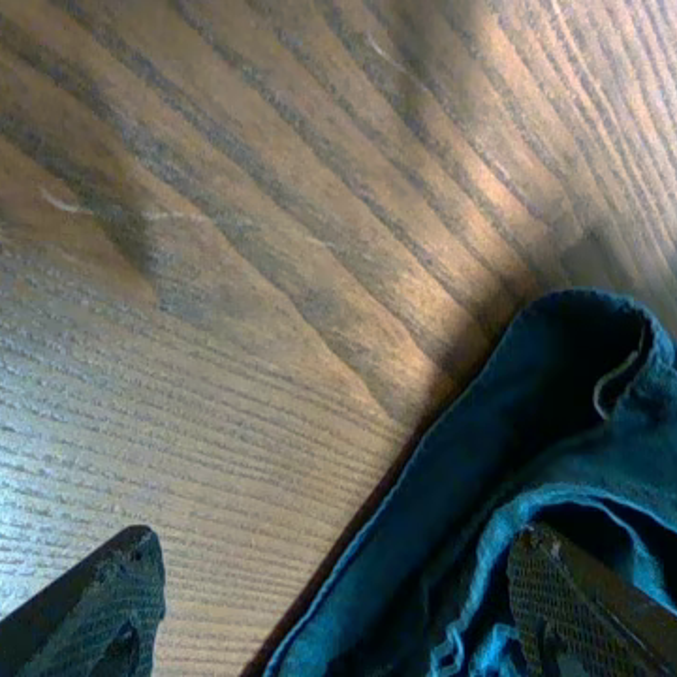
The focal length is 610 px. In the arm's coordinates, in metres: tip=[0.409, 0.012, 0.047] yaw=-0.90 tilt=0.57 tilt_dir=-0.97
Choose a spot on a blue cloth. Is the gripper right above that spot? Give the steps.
Blue cloth: at (593, 439)
Spot straight below the gripper: (197, 387)
Error right in the image ≈ 0.111 m
Error up in the image ≈ -0.038 m
Image right, in the arm's axes = (cos(yaw), sin(yaw)) = (cos(-0.90), sin(-0.90)) = (0.622, -0.783)
Image up, in the arm's axes = (-sin(yaw), cos(yaw)) = (0.783, 0.622)
Move = error right × image right + error up × image up = 0.111 × (0.622, -0.783) + (-0.038) × (0.783, 0.622) = (0.039, -0.111) m
Goal = tip + move = (0.409, 0.012) + (0.039, -0.111) = (0.448, -0.099) m
Length of the move = √(0.039² + (-0.111)²) = 0.118 m
Lined up (within 0.02 m)? 0.118 ≥ 0.02, so no
